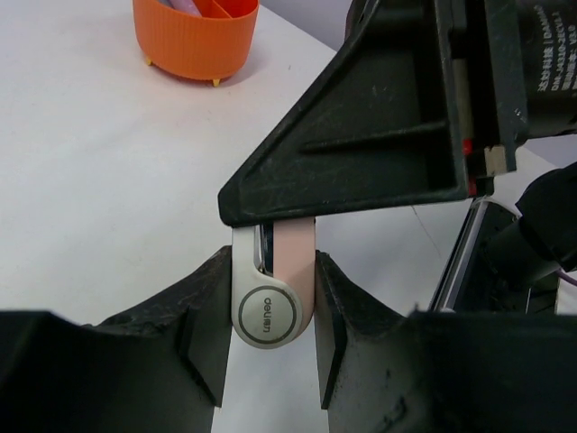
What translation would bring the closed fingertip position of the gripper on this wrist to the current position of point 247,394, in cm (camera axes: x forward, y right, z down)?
(11.4, -2.5, 11.4)

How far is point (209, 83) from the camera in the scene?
470 mm

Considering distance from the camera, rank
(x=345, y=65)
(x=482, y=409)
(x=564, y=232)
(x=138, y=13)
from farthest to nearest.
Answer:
(x=138, y=13), (x=564, y=232), (x=345, y=65), (x=482, y=409)

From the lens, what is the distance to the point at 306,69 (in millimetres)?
559

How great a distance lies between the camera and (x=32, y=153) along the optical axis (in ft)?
1.090

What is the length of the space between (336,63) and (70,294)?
10.31 inches

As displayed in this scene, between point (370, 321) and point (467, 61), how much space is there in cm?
9.6

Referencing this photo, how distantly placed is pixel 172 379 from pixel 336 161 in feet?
0.274

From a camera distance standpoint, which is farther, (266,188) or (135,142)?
(135,142)

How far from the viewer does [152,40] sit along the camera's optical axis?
40.8cm

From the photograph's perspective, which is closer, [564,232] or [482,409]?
[482,409]

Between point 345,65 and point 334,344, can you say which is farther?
point 345,65

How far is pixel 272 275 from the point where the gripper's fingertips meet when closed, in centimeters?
2.0

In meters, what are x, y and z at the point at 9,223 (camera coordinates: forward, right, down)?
(0.288, -0.229, 0.003)

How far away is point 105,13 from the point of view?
1.638 ft

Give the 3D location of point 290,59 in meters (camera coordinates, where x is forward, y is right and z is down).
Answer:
(0.566, 0.004, -0.258)

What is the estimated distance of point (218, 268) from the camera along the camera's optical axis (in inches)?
4.66

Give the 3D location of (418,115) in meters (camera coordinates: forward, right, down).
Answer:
(0.121, 0.045, -0.036)

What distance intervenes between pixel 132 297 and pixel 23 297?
75 millimetres

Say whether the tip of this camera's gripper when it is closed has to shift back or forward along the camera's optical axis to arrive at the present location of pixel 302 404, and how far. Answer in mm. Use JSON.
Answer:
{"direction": "forward", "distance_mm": 120}

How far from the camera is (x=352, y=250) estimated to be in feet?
1.215

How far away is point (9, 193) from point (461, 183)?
35.3 cm

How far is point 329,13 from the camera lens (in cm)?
63.4

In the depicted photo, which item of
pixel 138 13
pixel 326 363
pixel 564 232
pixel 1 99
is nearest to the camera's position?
pixel 326 363

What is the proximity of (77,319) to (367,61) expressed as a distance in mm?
264

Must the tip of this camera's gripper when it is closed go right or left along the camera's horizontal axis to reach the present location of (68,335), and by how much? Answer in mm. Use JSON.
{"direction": "left", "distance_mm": 19}

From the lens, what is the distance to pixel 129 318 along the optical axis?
0.076 metres
